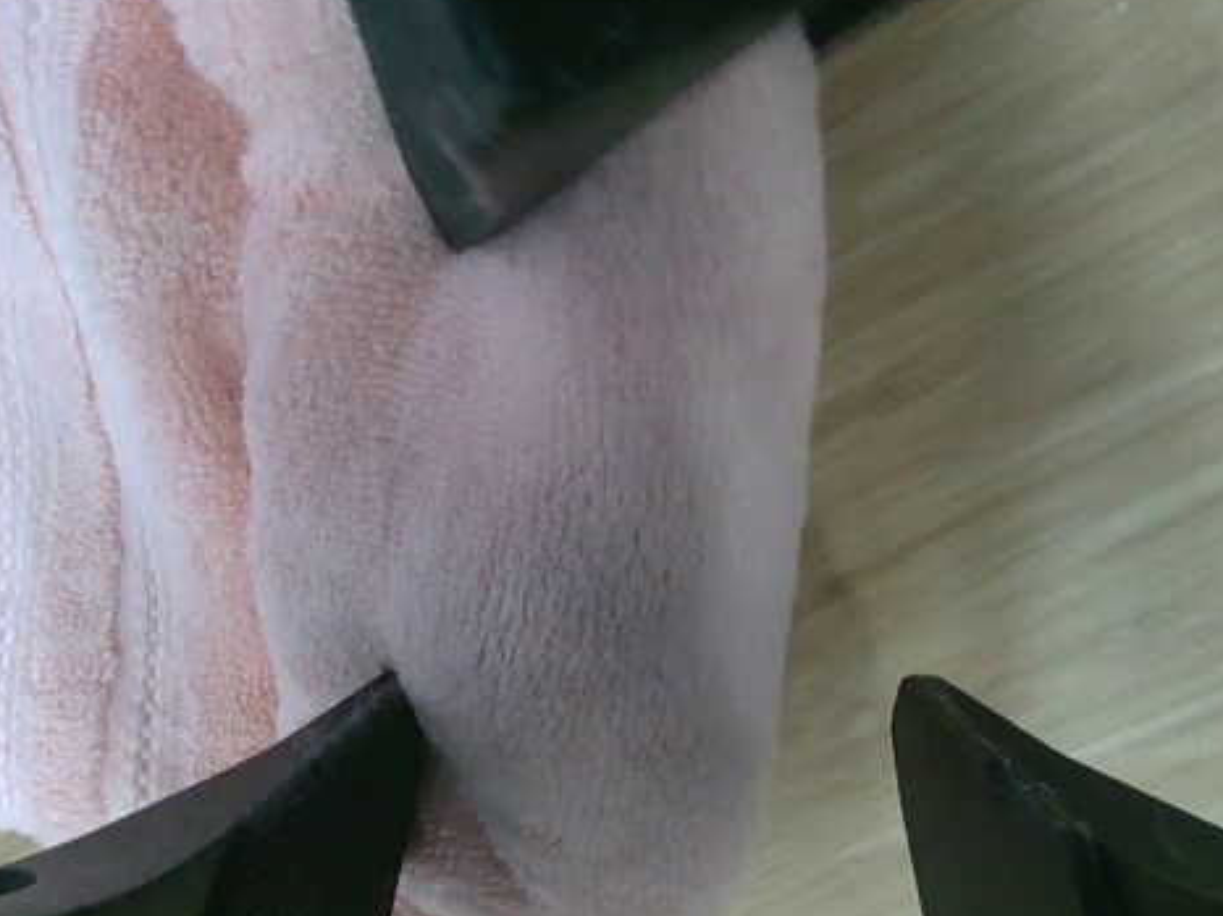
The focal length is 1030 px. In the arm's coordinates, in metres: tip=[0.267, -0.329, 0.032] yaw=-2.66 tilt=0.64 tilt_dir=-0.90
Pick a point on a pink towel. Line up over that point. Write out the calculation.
Pink towel: pixel (211, 452)
Spot straight below the gripper: (666, 701)
Gap right in the picture ≈ -0.065 m
Gap up in the picture ≈ 0.035 m
Picture right, in the arm's axes = (cos(yaw), sin(yaw)) = (cos(-2.66), sin(-2.66)) = (-0.886, -0.463)
Picture up, in the arm's axes = (-sin(yaw), cos(yaw)) = (0.463, -0.886)
Move = gap right × picture right + gap up × picture up = -0.065 × (-0.886, -0.463) + 0.035 × (0.463, -0.886) = (0.074, -0.001) m
New position = tip + move = (0.267, -0.329) + (0.074, -0.001) = (0.341, -0.330) m
Distance to move = √(0.074² + (-0.001)²) = 0.074 m
Lined up before moving (within 0.02 m)? 0.074 ≥ 0.02, so no
